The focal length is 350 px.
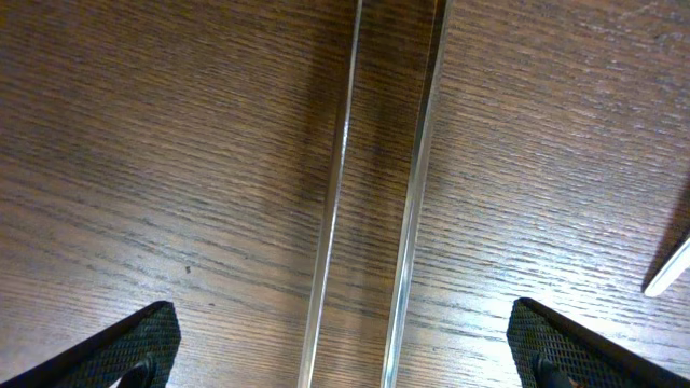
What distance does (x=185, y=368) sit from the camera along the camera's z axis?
151 mm

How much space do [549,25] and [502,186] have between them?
1.93 inches

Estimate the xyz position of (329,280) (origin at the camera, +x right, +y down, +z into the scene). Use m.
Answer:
(-0.006, 0.032, 0.132)

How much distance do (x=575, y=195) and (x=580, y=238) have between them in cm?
1.8

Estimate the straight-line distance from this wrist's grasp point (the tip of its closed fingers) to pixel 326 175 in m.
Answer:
0.046

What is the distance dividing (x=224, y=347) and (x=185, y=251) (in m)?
0.047

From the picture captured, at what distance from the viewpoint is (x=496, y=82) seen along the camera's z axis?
4.09 inches

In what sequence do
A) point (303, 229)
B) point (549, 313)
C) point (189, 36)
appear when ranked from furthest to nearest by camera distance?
point (303, 229)
point (189, 36)
point (549, 313)

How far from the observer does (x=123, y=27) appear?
10.1 centimetres

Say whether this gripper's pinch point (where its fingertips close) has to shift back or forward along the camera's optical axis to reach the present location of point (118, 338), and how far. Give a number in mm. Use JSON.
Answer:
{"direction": "back", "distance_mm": 24}

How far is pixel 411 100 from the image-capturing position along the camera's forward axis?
107 millimetres

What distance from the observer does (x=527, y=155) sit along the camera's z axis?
0.112 meters

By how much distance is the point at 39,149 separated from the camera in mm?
116

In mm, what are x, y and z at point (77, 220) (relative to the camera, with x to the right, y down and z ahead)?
(-97, 9, 125)

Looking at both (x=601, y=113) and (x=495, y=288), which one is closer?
(x=601, y=113)

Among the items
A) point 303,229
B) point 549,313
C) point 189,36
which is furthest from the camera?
point 303,229

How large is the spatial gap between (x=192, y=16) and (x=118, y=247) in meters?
0.087

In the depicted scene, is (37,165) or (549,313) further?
(37,165)

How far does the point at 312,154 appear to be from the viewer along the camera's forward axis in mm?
114

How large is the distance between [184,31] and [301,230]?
0.071 m

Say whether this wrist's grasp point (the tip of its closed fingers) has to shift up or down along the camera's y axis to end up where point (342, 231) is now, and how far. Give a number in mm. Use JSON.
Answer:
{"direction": "up", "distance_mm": 21}

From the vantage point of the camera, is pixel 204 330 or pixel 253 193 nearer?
pixel 253 193

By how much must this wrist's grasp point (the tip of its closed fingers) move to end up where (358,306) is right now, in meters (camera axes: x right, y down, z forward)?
(0.006, 0.010, 0.041)

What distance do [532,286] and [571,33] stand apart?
0.086 meters

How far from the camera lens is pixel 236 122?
11.1 centimetres

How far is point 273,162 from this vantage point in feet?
0.378

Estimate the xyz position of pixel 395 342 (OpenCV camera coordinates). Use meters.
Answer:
(0.020, 0.059, 0.141)
